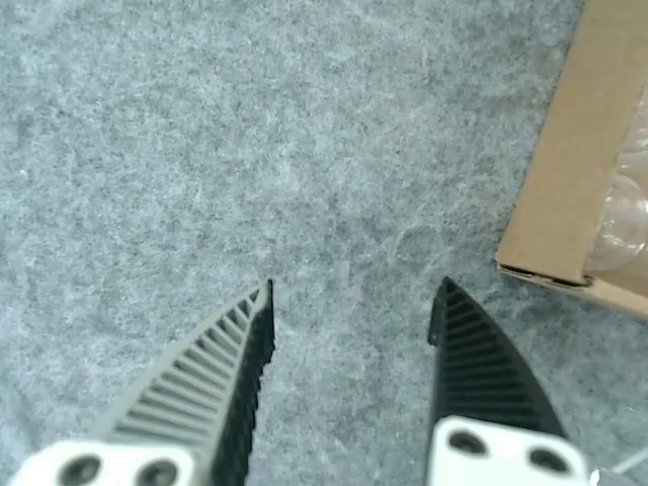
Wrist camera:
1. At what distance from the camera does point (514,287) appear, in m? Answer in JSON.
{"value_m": 0.172}
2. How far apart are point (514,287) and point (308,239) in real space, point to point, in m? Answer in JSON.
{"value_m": 0.080}
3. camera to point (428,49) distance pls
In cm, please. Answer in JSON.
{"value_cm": 16.0}
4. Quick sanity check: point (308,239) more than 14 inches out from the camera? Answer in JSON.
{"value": false}
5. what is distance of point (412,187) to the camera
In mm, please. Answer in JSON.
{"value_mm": 165}
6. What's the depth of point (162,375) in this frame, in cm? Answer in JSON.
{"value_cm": 9.6}
